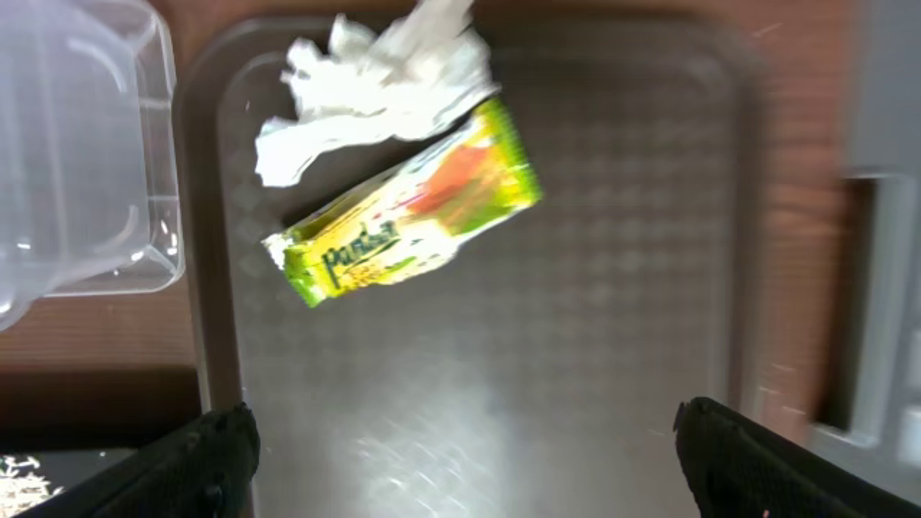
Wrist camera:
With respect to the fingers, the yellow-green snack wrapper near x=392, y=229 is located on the left.
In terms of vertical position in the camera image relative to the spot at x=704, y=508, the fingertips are further up.
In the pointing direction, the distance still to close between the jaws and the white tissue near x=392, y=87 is 17.6 cm.
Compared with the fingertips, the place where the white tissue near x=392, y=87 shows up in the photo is higher.
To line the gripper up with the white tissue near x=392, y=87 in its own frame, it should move 3.5 cm to the left and 4.7 cm up.
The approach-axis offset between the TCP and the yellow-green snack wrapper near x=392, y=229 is 15.4 cm.
